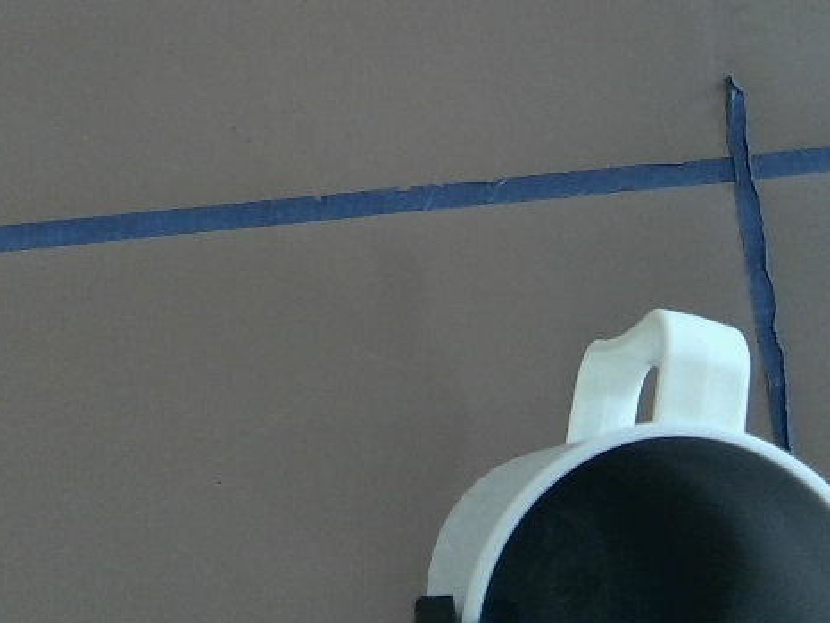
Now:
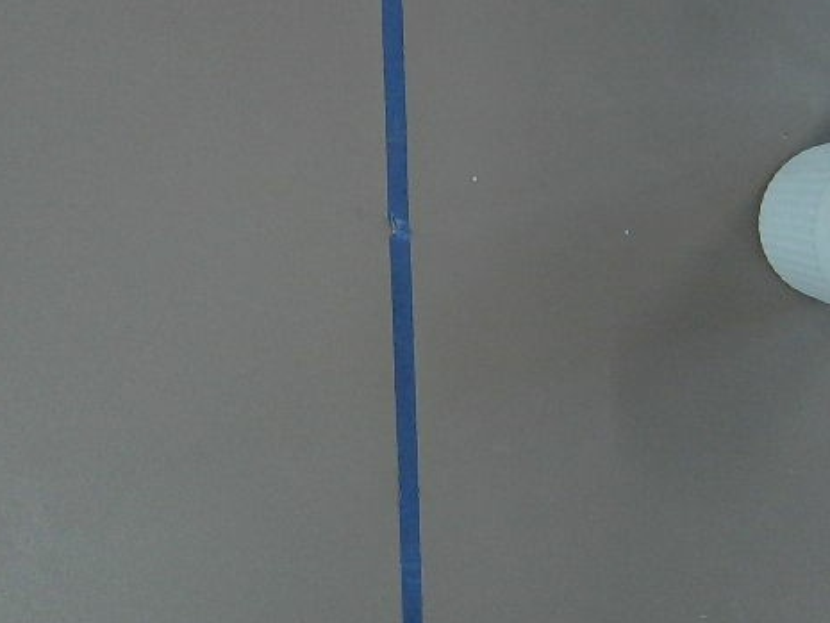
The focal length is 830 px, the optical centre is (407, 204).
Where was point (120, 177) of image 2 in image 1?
out of view
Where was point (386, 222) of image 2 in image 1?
out of view
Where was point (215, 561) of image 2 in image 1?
out of view
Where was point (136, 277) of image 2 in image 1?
out of view
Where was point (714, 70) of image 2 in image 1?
[116, 403]
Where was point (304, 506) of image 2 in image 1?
out of view
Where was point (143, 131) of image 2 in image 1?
out of view
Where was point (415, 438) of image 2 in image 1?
out of view
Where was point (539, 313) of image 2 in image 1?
out of view
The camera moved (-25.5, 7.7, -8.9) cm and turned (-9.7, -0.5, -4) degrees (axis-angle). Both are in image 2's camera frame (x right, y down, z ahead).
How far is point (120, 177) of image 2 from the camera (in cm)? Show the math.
Match in image 1: out of view, so can't triangulate
Estimated depth ≈ 38.8 cm
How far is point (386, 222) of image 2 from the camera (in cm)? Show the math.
Match in image 1: out of view, so can't triangulate
Estimated depth ≈ 39.6 cm
